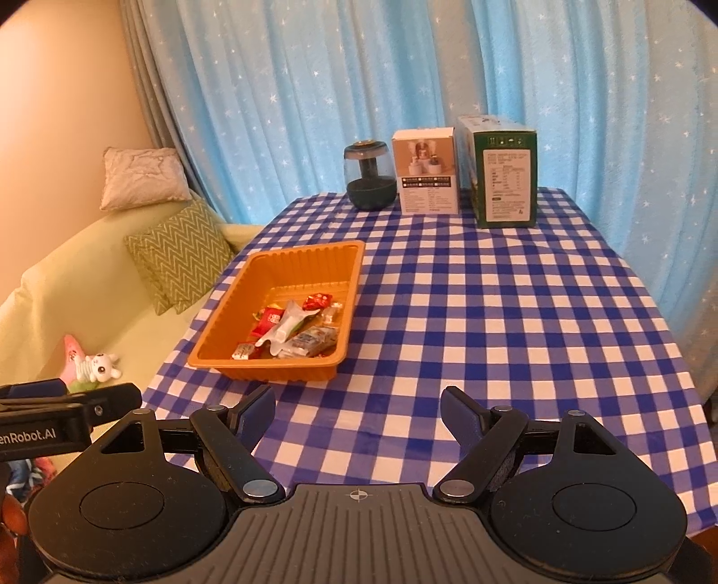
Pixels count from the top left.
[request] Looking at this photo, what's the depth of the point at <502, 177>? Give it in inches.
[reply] It's about 22.4 inches away.
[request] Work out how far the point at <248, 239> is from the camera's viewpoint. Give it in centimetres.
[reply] Maybe 138.2 centimetres.
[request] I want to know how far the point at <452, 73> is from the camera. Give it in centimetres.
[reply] I'd estimate 67.5 centimetres.
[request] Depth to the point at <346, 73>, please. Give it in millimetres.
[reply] Its depth is about 855 millimetres.
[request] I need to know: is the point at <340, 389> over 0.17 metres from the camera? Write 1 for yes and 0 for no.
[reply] 1
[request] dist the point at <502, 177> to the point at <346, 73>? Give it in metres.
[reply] Estimated: 0.641 metres.
